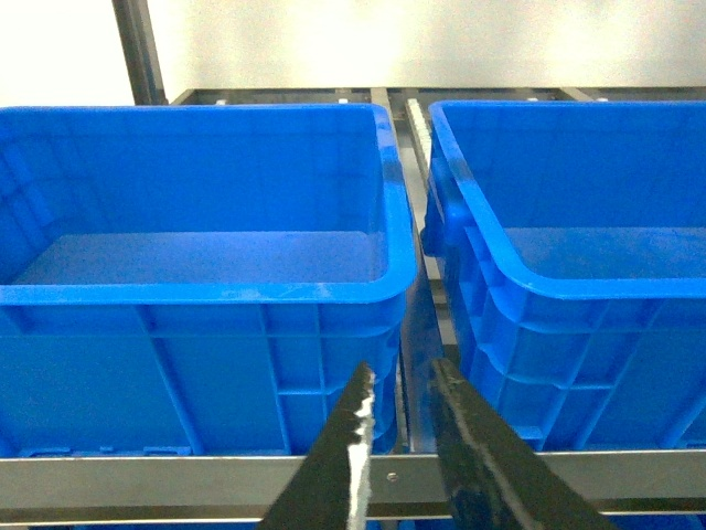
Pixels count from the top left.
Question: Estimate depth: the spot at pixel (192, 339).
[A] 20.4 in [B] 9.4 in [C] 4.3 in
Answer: [B]

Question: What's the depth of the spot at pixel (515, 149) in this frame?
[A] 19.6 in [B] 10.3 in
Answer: [A]

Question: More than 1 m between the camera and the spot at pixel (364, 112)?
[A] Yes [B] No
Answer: [B]

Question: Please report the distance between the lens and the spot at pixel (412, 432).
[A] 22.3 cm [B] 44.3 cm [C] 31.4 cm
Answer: [C]

